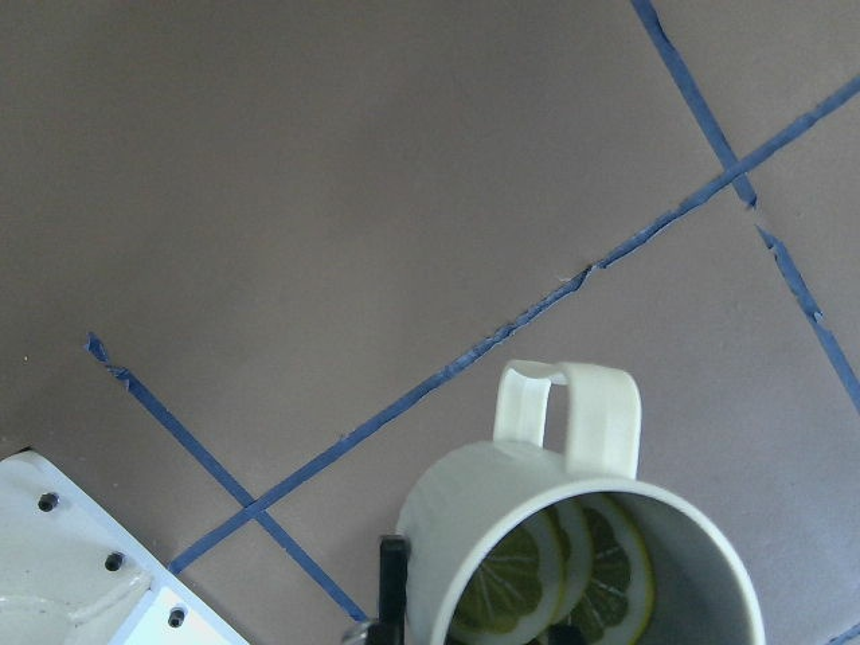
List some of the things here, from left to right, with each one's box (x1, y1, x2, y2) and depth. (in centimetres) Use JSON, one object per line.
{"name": "lemon slice", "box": [449, 512, 564, 645], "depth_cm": 21.4}
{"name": "lemon slice", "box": [544, 499, 593, 624], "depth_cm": 21.8}
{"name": "lemon slice", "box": [563, 493, 654, 645], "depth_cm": 21.7}

